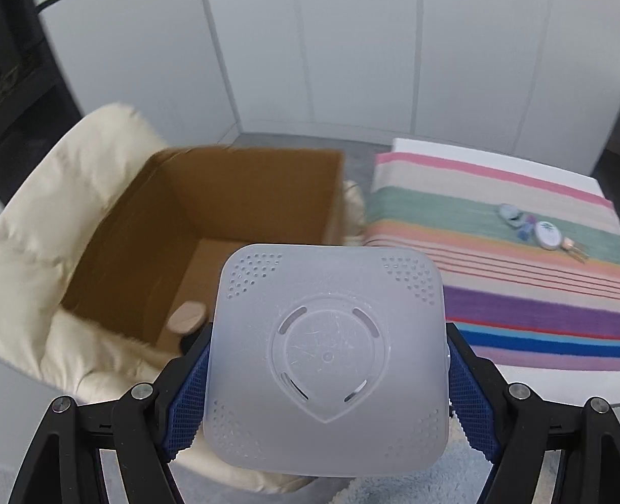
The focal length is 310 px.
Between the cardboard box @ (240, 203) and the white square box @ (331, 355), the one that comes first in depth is the white square box.
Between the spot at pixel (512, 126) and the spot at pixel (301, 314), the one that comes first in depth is the spot at pixel (301, 314).
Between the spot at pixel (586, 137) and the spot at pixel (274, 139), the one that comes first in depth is the spot at pixel (586, 137).
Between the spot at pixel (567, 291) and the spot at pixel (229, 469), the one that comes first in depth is the spot at pixel (229, 469).
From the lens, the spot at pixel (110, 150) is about 466 mm away.
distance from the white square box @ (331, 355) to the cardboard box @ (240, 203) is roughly 418 mm
